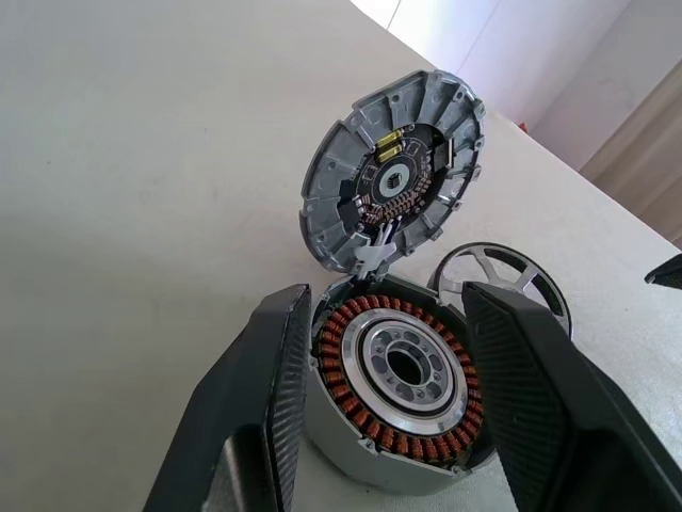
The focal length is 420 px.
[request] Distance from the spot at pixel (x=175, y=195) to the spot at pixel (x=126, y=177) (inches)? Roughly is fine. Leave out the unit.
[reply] 1
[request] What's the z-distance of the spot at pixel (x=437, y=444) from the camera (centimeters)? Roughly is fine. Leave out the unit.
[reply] 15
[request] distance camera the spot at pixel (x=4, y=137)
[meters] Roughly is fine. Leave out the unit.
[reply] 0.20
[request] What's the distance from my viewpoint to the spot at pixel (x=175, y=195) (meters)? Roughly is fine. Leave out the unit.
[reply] 0.22
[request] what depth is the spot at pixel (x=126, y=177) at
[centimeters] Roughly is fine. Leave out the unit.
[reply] 22
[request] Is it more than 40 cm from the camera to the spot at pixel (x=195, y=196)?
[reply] No
